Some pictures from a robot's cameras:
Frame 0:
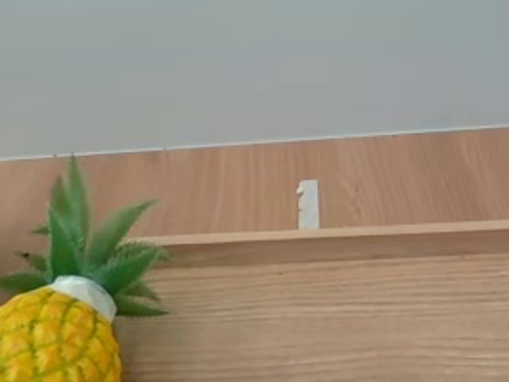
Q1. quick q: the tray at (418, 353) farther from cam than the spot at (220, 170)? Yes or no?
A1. No.

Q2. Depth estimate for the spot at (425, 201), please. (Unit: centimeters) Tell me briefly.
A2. It's roughly 39.8 centimetres from the lens.

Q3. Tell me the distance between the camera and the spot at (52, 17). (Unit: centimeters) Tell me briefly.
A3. 44.7 centimetres from the camera.

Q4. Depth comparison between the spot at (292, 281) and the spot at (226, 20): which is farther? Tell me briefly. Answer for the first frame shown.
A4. The spot at (226, 20), it's more distant.

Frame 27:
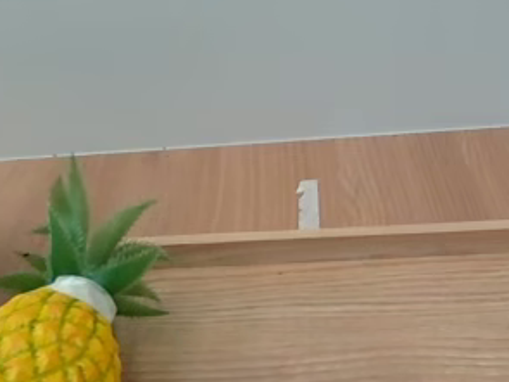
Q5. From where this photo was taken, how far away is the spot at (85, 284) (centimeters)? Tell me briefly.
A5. It's 26.3 centimetres away.

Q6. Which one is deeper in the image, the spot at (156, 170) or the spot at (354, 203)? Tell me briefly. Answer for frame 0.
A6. The spot at (156, 170), by depth.

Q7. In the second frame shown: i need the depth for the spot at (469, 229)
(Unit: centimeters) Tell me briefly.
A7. Approximately 32.9 centimetres.

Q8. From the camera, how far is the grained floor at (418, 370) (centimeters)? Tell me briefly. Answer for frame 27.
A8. It's 27.1 centimetres away.

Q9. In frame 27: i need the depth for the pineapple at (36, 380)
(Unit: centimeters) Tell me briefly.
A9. The depth is 21.7 centimetres.

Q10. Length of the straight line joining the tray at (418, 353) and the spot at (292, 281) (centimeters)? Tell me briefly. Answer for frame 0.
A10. Looks like 7.7 centimetres.

